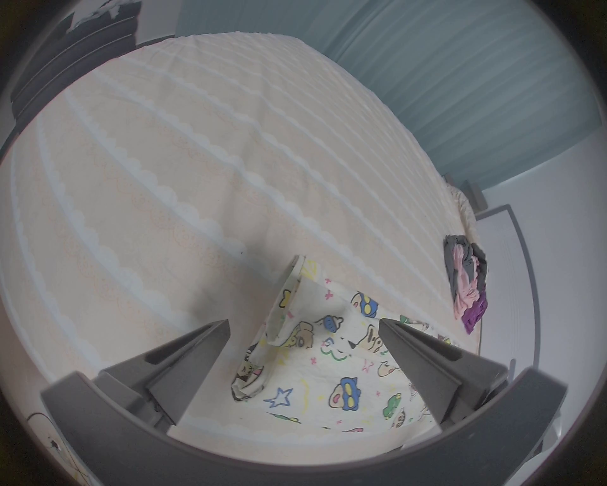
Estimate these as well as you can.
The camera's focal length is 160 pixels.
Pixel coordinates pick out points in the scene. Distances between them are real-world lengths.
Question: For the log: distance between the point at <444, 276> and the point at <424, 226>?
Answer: It comes to 18.2 centimeters.

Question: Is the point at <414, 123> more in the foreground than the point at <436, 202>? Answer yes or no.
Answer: No

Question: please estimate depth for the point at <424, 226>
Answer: Depth: 40.8 centimeters.

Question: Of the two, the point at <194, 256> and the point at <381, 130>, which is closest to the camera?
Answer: The point at <194, 256>, it seems.

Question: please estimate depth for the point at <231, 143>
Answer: About 17.4 centimeters.

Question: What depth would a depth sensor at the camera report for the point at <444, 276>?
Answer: Maybe 41.5 centimeters.

